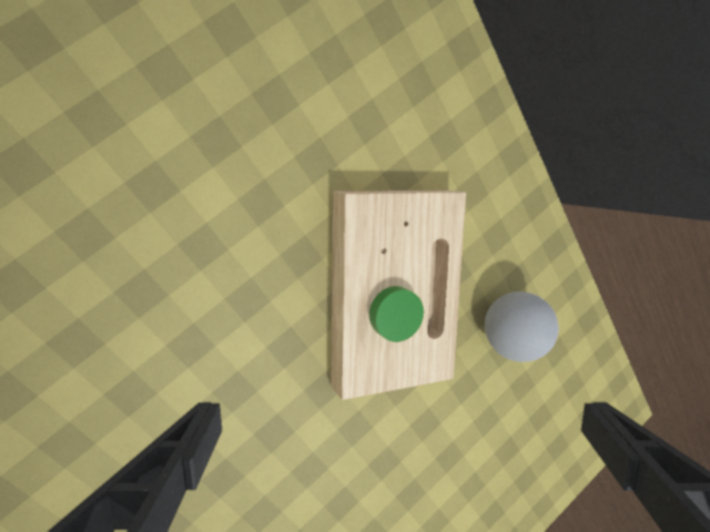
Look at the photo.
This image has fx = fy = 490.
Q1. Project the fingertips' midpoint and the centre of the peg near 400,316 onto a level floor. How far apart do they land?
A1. 12 cm.

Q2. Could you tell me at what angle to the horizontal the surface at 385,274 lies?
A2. 0 degrees.

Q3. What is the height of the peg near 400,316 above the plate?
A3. 1 cm.

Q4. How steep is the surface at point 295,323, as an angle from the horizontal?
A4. 0 degrees.

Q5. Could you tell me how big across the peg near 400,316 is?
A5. 4 cm.

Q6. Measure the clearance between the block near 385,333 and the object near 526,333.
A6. 3 cm.

